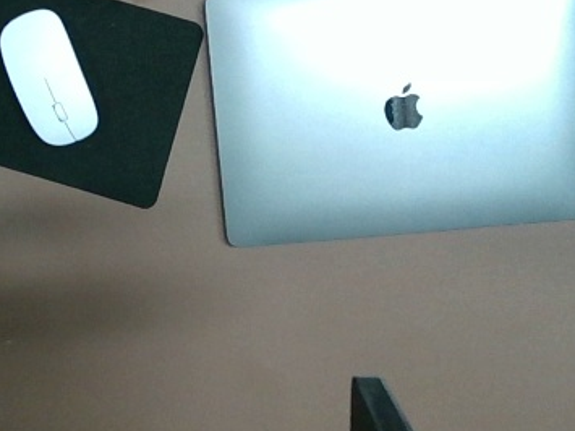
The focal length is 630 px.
Camera-to-pixel <365, 292> range? A rough figure will do. Reply in plain English.
The distance from the camera to pixel <365, 292> is 560 mm.

Camera-to-closed laptop located at <402, 102> range? A rough figure will do. Reply in plain English.
The distance from the camera to the closed laptop located at <402, 102> is 521 mm.

Camera-to-pixel <229, 107> range? A rough figure will do. Reply in plain English.
The distance from the camera to pixel <229, 107> is 510 mm.

Camera-to-pixel <235, 238> range? A rough figure will do. Reply in plain English.
The distance from the camera to pixel <235, 238> is 536 mm.

Camera-to-pixel <344, 211> range? A rough figure will do. Reply in plain English.
The distance from the camera to pixel <344, 211> is 537 mm.

Camera-to-pixel <177, 308> range? A rough figure will do. Reply in plain English.
The distance from the camera to pixel <177, 308> is 550 mm.

